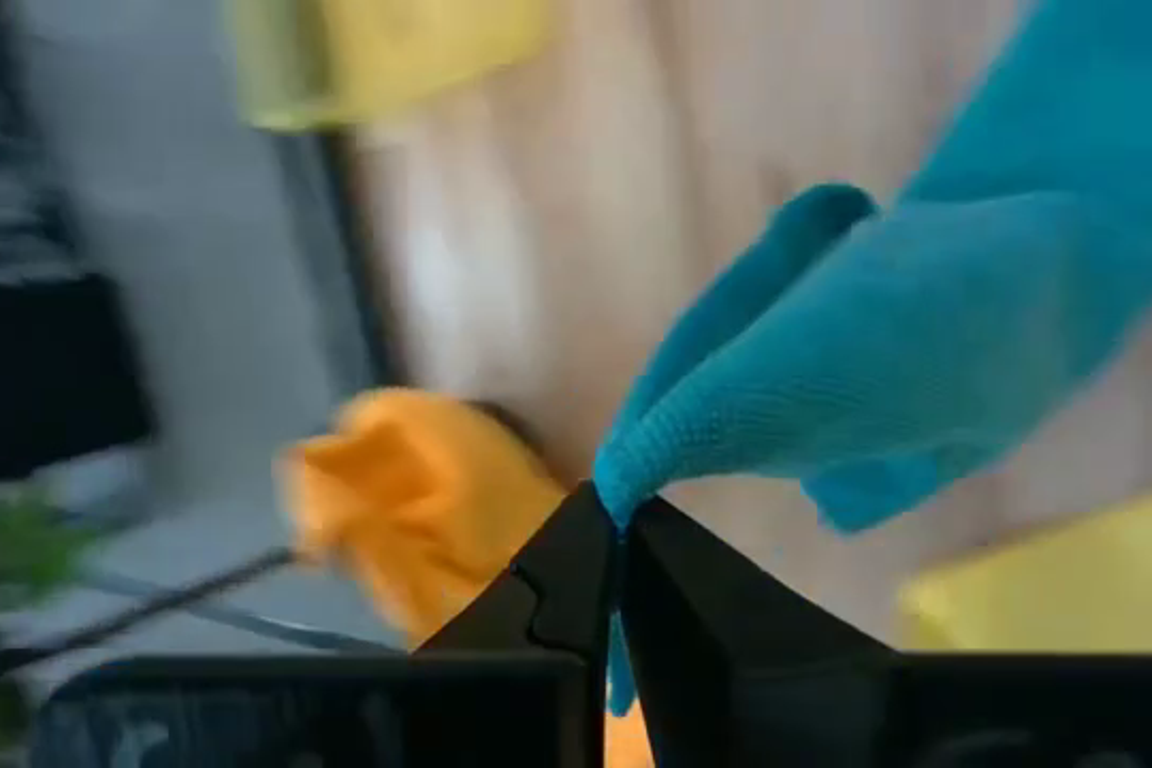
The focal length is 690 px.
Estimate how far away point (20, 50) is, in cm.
232.7
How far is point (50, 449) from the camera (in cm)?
203.7
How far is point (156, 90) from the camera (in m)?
1.986
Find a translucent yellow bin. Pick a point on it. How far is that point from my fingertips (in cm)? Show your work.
Where the fingertips would meet: pixel (613, 511), depth ≈ 11.0 cm
Translucent yellow bin: pixel (342, 60), depth ≈ 45.0 cm
Forward = object depth − fingertip depth = 45.0 − 11.0 = 34.0 cm
Right of the fingertips ≈ -14.6 cm
Down from the fingertips ≈ -23.5 cm
Distance = √(forward² + right² + down²) = √(34.0² + (-14.6)² + (-23.5)²) = 43.8 cm
